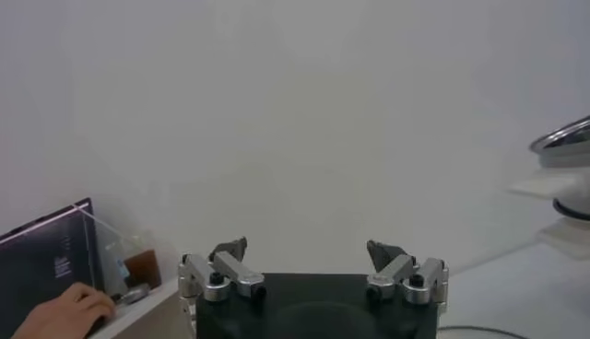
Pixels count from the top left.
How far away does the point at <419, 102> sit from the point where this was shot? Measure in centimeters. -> Approx. 61.0 centimeters
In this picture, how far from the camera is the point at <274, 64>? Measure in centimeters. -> Approx. 64.7 centimeters
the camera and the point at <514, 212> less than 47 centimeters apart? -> Nope
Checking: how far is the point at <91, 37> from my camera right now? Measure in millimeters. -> Approx. 703 millimeters
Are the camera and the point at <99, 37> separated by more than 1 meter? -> Nope
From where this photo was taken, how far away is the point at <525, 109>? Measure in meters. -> Approx. 0.587 meters
